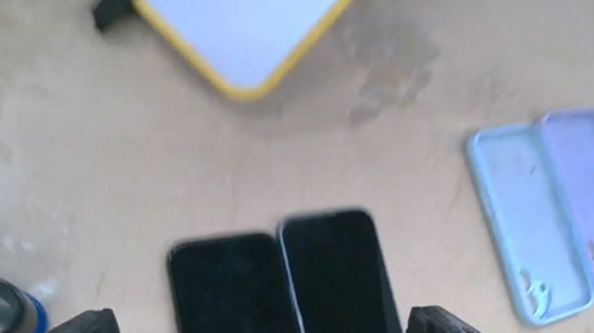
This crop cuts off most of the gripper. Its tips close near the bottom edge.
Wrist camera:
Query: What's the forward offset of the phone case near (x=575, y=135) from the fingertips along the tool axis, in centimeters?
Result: 30.4
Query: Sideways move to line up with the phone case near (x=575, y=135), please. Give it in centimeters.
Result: right by 24.9
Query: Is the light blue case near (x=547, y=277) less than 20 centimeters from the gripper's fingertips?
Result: no
